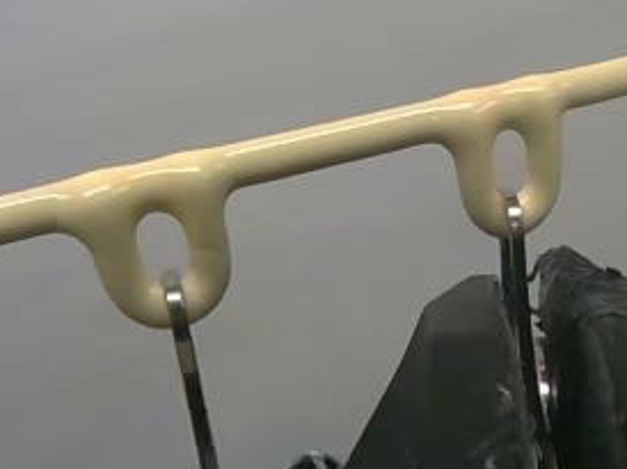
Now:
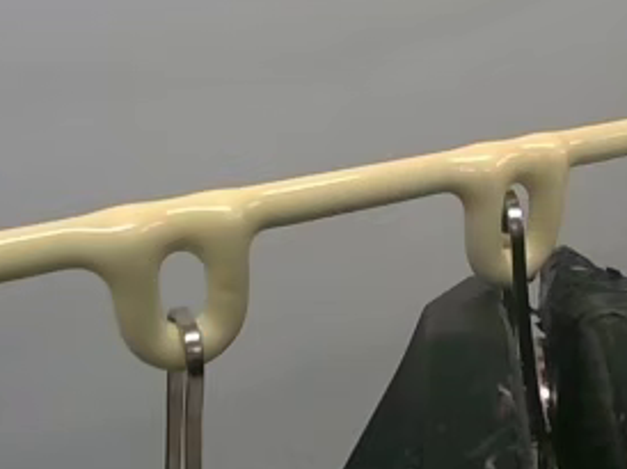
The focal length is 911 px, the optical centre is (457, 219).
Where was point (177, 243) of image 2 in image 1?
[150, 204]
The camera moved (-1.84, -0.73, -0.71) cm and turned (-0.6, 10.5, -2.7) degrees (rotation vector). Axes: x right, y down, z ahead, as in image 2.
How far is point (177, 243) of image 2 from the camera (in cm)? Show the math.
In image 1: (150, 204)
Lens distortion: small
Without the rotation = (150, 204) rotated by (0.6, -10.5, 2.7) degrees = (-49, 173)
Parallax in x = -49 − 177 = -226 px
Pixels from centre = -49 − 457 = -506 px
Depth = (focal length × move right − pixels from centre × move ahead) / parallax = (911 × (-1.84) − (-506) × (-0.71)) / (-226) = (-1676.24 − 359.26) / (-226) = -2035.5 / (-226) = 9.0 cm
